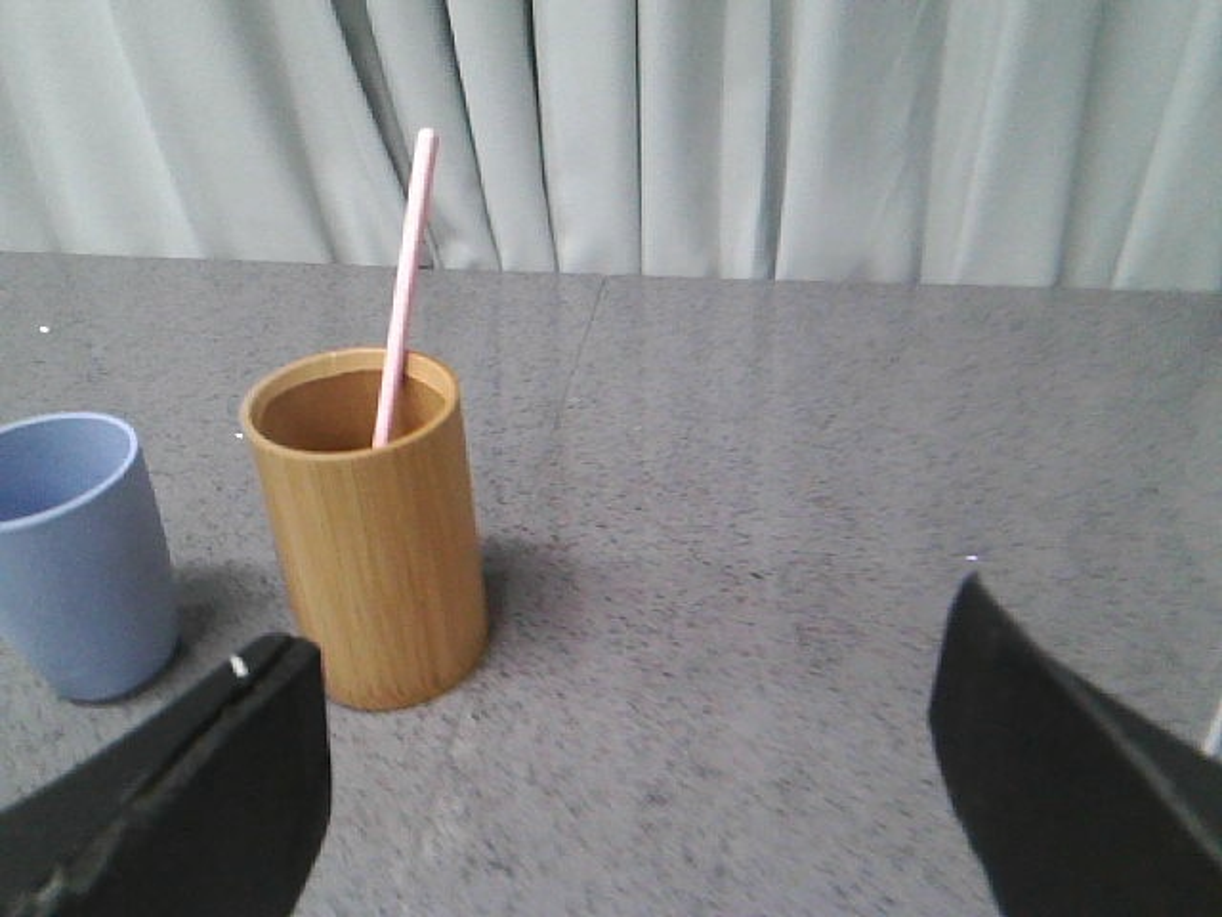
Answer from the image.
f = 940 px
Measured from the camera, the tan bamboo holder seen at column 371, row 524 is 34.6 centimeters away.
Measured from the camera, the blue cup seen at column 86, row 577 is 36.6 centimeters away.
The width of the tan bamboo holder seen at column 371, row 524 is 7.8 centimeters.
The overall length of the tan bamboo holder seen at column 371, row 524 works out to 15.0 centimeters.
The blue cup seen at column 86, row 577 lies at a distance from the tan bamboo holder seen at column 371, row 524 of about 11.8 centimeters.
